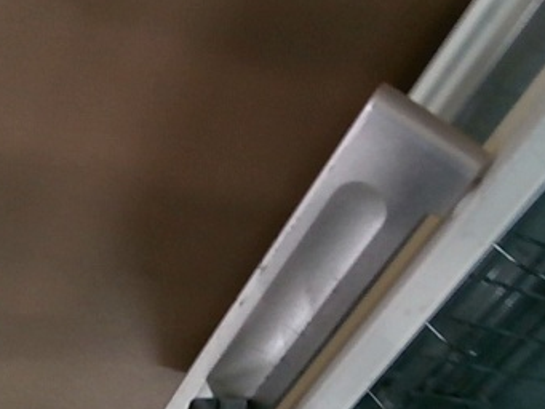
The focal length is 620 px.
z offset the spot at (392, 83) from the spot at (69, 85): 4.9 cm.
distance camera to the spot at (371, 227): 13.6 cm.
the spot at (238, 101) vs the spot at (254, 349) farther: The spot at (238, 101).
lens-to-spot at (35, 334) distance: 32.9 cm.
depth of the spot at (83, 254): 30.6 cm.
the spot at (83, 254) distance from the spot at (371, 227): 20.7 cm.
